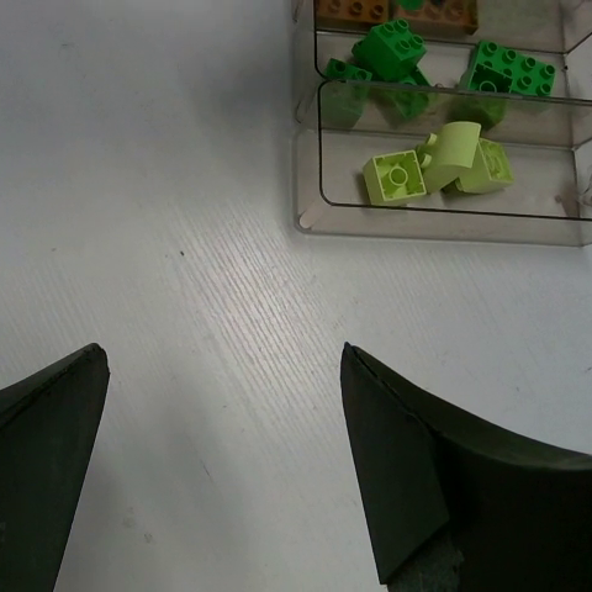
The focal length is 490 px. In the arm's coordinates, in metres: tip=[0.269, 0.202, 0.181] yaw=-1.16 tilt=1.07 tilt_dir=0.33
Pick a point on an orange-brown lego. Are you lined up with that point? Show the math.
Orange-brown lego: pixel (455, 19)
Where the gripper would land if lowered vertically: (195, 374)
Offset right in the image ≈ 0.188 m
Offset up in the image ≈ 0.267 m
Image right, in the arm's axes = (cos(yaw), sin(yaw)) = (cos(-1.16), sin(-1.16)) = (0.399, -0.917)
Image up, in the arm's axes = (-sin(yaw), cos(yaw)) = (0.917, 0.399)
Move = offset right · image right + offset up · image up = 0.188 · (0.399, -0.917) + 0.267 · (0.917, 0.399) = (0.320, -0.066) m
Goal = tip + move = (0.269, 0.202) + (0.320, -0.066) = (0.589, 0.136) m
Distance to move = √(0.320² + (-0.066)²) = 0.327 m
Lined up (within 0.02 m)? 0.327 ≥ 0.02, so no
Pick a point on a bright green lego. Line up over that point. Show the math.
Bright green lego: pixel (392, 175)
Where the gripper would land if lowered vertically: (195, 374)
Offset right in the image ≈ 0.131 m
Offset up in the image ≈ 0.136 m
Image right, in the arm's axes = (cos(yaw), sin(yaw)) = (cos(-1.16), sin(-1.16)) = (0.399, -0.917)
Image up, in the arm's axes = (-sin(yaw), cos(yaw)) = (0.917, 0.399)
Move = offset right · image right + offset up · image up = 0.131 · (0.399, -0.917) + 0.136 · (0.917, 0.399) = (0.177, -0.066) m
Goal = tip + move = (0.269, 0.202) + (0.177, -0.066) = (0.446, 0.136) m
Distance to move = √(0.177² + (-0.066)²) = 0.189 m
Already lined up (within 0.02 m)? 0.189 ≥ 0.02, so no
